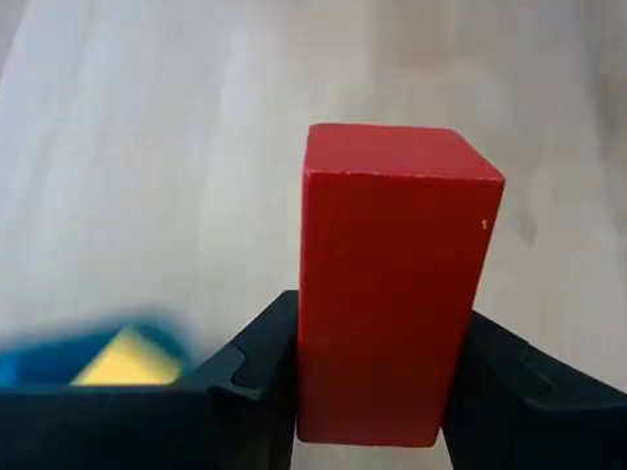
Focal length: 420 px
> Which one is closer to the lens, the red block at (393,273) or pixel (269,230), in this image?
The red block at (393,273)
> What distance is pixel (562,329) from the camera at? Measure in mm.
216 millimeters
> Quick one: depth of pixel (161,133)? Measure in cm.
25.1 centimeters
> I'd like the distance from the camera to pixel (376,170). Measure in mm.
61 millimeters
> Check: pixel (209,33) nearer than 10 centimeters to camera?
No
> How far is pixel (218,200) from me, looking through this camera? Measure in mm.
237 millimeters
